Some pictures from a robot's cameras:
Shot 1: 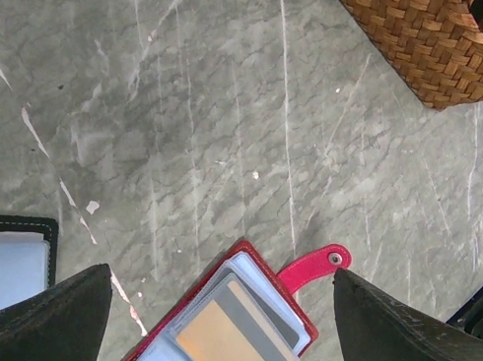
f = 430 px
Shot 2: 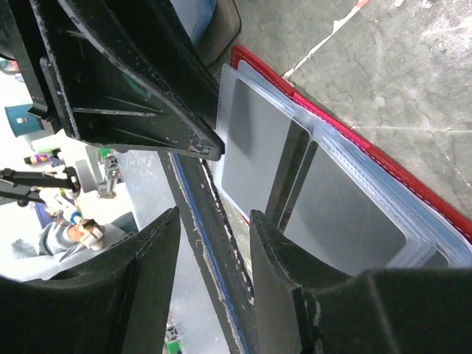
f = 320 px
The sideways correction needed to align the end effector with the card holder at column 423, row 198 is 7.4 centimeters to the right.
